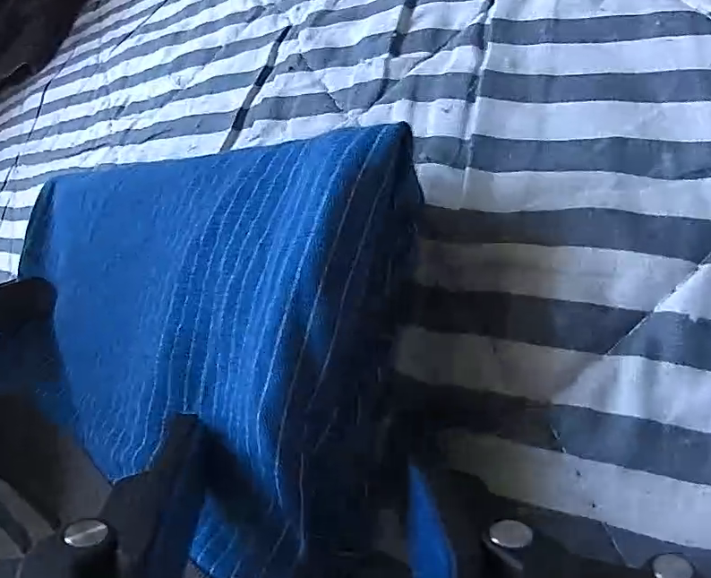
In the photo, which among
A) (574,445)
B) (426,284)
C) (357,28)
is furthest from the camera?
(357,28)

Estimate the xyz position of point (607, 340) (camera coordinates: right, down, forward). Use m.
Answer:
(0.051, 0.010, 0.102)

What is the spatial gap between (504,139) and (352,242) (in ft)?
0.180

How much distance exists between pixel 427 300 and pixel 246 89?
121 millimetres

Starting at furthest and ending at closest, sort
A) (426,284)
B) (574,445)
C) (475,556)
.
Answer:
(426,284)
(574,445)
(475,556)

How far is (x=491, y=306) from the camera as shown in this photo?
11.8cm

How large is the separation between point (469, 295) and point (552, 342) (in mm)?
23

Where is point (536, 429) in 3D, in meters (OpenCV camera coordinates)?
(0.037, 0.028, 0.103)

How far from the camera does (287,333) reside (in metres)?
0.100

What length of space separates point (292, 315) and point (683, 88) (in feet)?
0.345

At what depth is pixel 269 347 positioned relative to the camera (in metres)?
0.100

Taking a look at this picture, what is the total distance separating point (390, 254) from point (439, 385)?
3.1 cm

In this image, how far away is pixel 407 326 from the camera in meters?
0.127

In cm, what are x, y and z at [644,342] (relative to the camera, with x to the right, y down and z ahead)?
(5.7, 1.1, 9.7)

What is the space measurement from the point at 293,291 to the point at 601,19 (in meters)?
0.111

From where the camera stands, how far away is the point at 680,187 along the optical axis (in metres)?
0.102

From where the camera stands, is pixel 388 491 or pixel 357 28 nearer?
pixel 388 491

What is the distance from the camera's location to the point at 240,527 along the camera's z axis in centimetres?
10.1

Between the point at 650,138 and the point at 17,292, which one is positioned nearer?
the point at 650,138

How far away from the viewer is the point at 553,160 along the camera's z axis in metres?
0.121

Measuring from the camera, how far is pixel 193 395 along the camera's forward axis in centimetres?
11.5

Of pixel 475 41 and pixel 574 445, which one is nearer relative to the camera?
pixel 574 445

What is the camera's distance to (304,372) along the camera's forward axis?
3.89 inches
